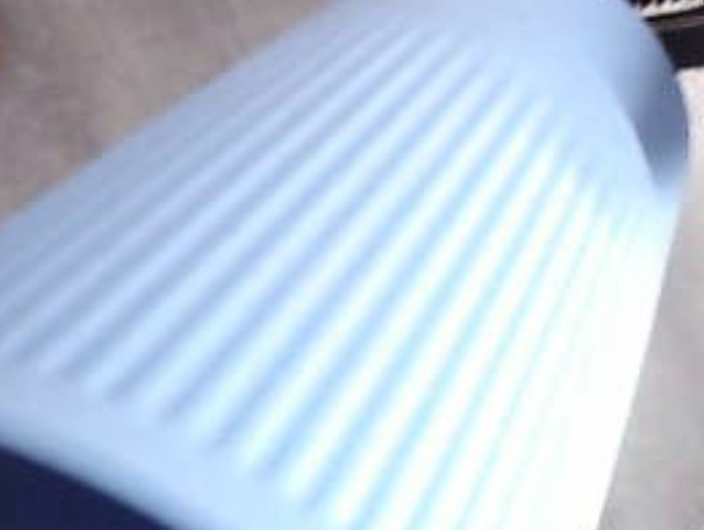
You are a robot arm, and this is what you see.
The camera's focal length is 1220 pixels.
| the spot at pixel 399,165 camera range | 13 cm |
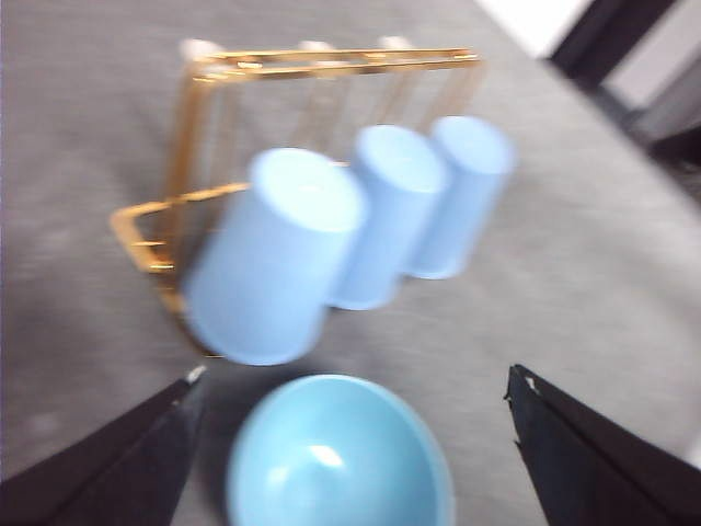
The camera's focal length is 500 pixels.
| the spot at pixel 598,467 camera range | 8 cm |
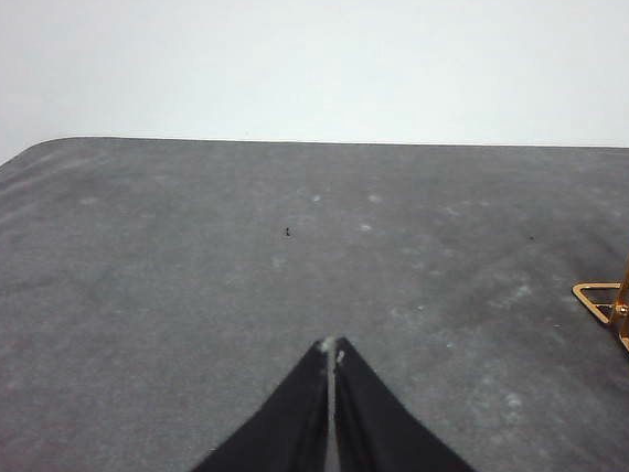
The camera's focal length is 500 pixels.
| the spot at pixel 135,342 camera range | 35 cm |
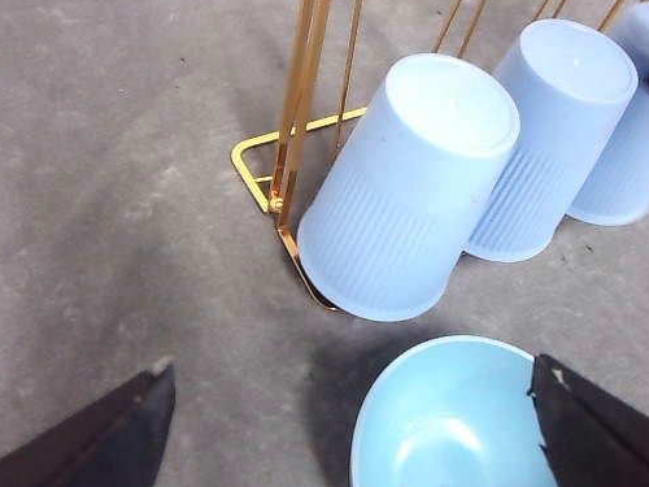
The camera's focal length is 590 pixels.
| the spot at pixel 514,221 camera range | 30 cm |
